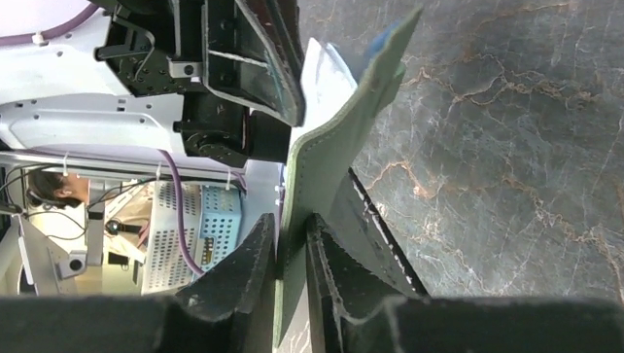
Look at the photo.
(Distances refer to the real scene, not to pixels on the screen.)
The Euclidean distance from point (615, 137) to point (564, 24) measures 2.3 in.
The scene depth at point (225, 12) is 9.1 in.
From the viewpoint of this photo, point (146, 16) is 12.2 in away.
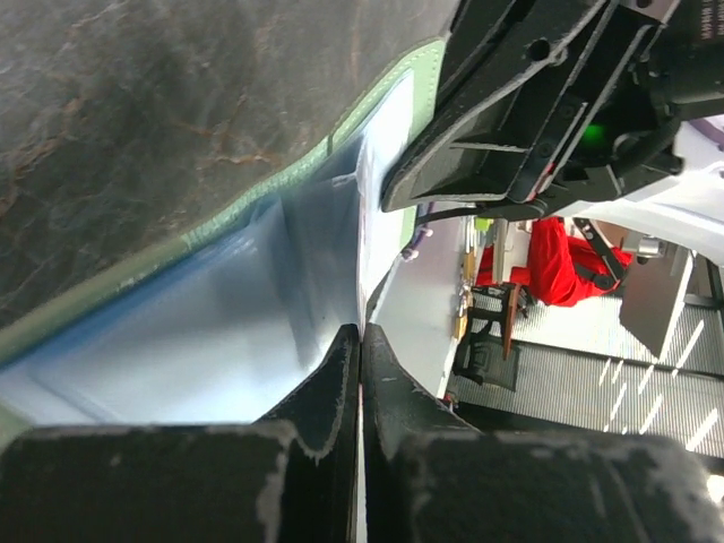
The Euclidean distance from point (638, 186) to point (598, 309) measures 171.9 in.
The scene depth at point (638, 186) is 12.7 in.
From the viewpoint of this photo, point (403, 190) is 6.9 in away.
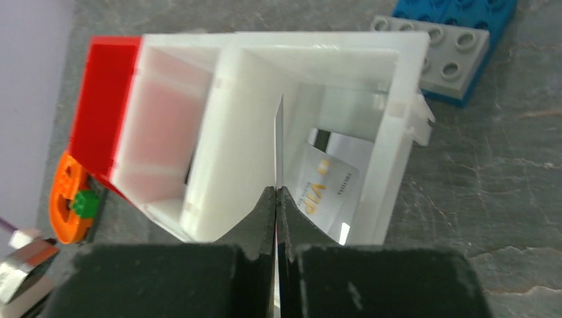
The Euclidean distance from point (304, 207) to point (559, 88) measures 6.8 in.
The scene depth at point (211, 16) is 13.1 in.
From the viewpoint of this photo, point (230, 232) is 3.5 in away.
